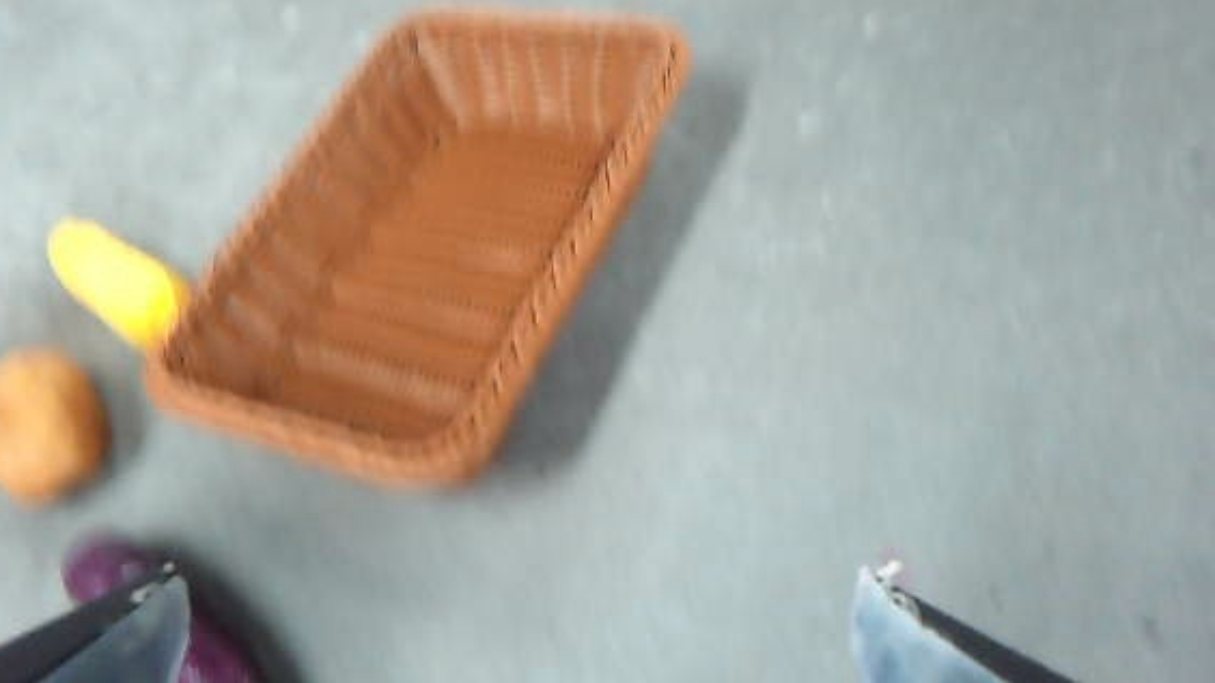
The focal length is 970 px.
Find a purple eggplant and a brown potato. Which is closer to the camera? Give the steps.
Purple eggplant: pixel (220, 679), depth ≈ 41.2 cm
Brown potato: pixel (39, 410), depth ≈ 50.2 cm
Depths: 41.2 < 50.2
Closer to the camera: purple eggplant
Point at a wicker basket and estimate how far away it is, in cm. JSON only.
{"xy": [365, 332], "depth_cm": 53.1}
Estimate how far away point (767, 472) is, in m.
0.427
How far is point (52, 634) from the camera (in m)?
0.102
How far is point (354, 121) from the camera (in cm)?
54.7
